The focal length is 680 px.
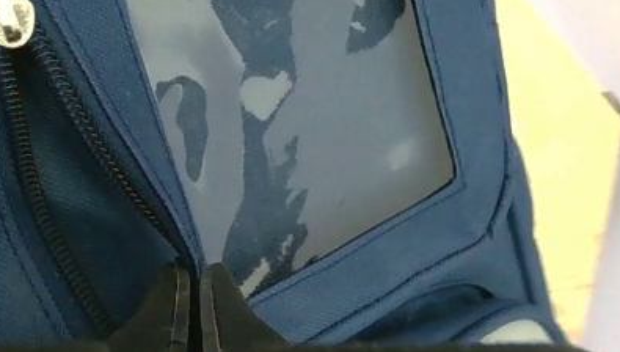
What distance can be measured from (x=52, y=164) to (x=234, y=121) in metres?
0.042

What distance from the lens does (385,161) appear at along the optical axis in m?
0.180

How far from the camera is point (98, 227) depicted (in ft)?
0.439

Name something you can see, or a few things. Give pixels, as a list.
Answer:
- clear window pocket (281, 96)

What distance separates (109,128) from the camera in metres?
0.127

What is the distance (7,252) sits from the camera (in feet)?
0.402

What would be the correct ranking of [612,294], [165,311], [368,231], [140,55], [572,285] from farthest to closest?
[612,294]
[572,285]
[368,231]
[140,55]
[165,311]

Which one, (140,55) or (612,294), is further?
(612,294)

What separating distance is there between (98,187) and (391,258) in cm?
8.2

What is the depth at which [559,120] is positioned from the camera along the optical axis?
39.8cm

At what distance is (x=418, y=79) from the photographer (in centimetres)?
18.3

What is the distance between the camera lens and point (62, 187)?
128 mm

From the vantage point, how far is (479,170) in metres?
0.194

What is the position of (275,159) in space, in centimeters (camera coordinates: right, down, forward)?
(-0.8, -0.4, 16.0)

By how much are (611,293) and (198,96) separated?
1.351 feet

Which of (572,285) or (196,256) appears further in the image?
(572,285)

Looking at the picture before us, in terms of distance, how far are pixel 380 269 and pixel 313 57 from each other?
5.8 cm

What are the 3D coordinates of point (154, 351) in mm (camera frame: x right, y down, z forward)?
(-20, 23, 89)
